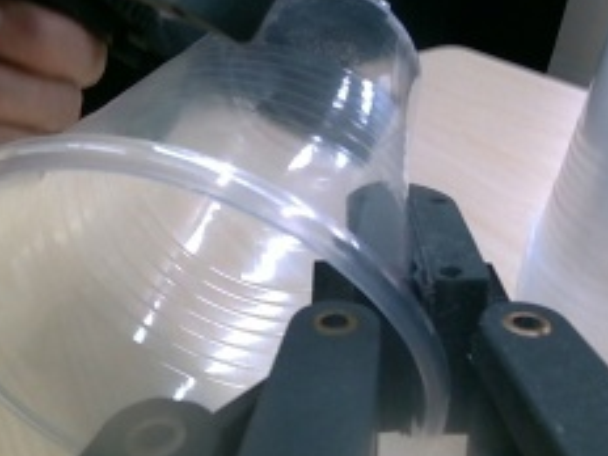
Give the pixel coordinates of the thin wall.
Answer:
(386,315)

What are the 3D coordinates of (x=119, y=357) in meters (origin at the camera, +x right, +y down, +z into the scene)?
(-0.048, 0.034, 0.156)

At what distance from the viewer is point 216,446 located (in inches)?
2.20

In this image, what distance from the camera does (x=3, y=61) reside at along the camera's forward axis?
0.510ft

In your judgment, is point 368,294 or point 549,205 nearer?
point 368,294

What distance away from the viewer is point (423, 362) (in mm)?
80

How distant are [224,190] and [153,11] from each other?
11.5 centimetres

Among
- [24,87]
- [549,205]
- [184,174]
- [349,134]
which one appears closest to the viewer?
[184,174]

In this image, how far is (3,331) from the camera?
0.127m

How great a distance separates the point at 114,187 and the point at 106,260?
0.070 feet

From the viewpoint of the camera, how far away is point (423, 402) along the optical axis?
3.25 inches

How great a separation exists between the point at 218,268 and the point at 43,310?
0.055m

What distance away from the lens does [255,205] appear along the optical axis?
0.076 metres

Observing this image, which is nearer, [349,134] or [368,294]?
[368,294]

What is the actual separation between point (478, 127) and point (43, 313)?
0.415 metres

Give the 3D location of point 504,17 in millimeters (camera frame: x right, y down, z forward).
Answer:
(413, -434, 1120)

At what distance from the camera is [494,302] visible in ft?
0.269

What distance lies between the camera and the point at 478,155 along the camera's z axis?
0.434 meters
